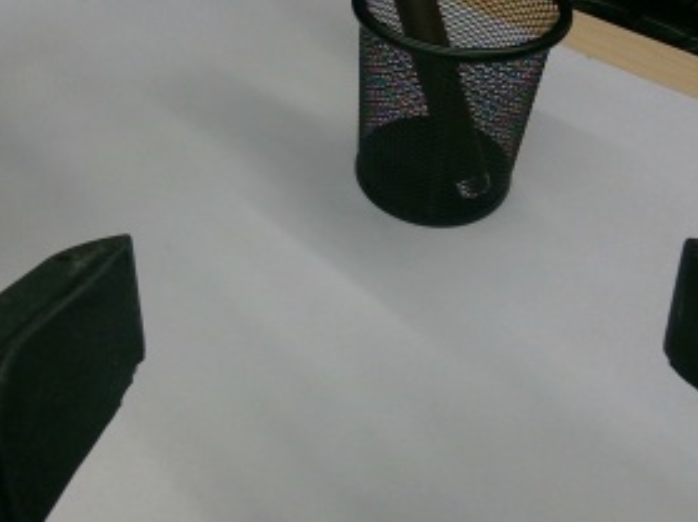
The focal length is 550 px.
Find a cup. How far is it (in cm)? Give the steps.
Location: (455, 96)
Edge pixels: (360, 89), (536, 89)
Size in pixels = 536 − 360 = 176 px
Physical size ≈ 7.5 cm
Depth = focal length × physical size / size in pixels = 550 × 7.5 / 176 = 23.4 cm
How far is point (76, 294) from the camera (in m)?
0.07
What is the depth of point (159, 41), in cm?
38.4
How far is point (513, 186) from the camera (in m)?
0.29
